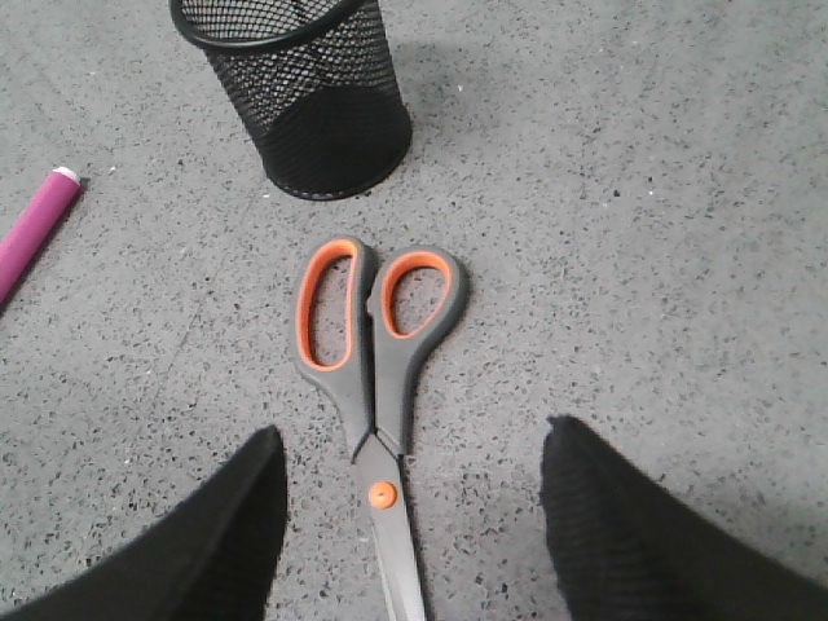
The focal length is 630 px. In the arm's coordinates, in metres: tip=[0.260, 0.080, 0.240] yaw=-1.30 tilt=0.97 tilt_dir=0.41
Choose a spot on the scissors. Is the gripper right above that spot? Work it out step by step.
Scissors: at (369, 384)
Going straight down, the gripper lands at: (497, 587)
Error right in the image ≈ -0.042 m
Error up in the image ≈ 0.075 m
Image right, in the arm's axes = (cos(yaw), sin(yaw)) = (cos(-1.30), sin(-1.30)) = (0.267, -0.964)
Image up, in the arm's axes = (-sin(yaw), cos(yaw)) = (0.964, 0.267)
Move = error right × image right + error up × image up = -0.042 × (0.267, -0.964) + 0.075 × (0.964, 0.267) = (0.061, 0.061) m
Target = tip + move = (0.260, 0.080) + (0.061, 0.061) = (0.321, 0.141) m
Length of the move = √(0.061² + 0.061²) = 0.086 m
Lined up (within 0.02 m)? 0.086 ≥ 0.02, so no
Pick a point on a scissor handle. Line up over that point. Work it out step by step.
Scissor handle: at (401, 355)
Going straight down, the gripper lands at: (497, 587)
Error right in the image ≈ -0.028 m
Error up in the image ≈ 0.086 m
Image right, in the arm's axes = (cos(yaw), sin(yaw)) = (cos(-1.30), sin(-1.30)) = (0.267, -0.964)
Image up, in the arm's axes = (-sin(yaw), cos(yaw)) = (0.964, 0.267)
Move = error right × image right + error up × image up = -0.028 × (0.267, -0.964) + 0.086 × (0.964, 0.267) = (0.075, 0.050) m
Target = tip + move = (0.260, 0.080) + (0.075, 0.050) = (0.335, 0.130) m
Length of the move = √(0.075² + 0.050²) = 0.090 m
Lined up before moving (within 0.02 m)? 0.090 ≥ 0.02, so no
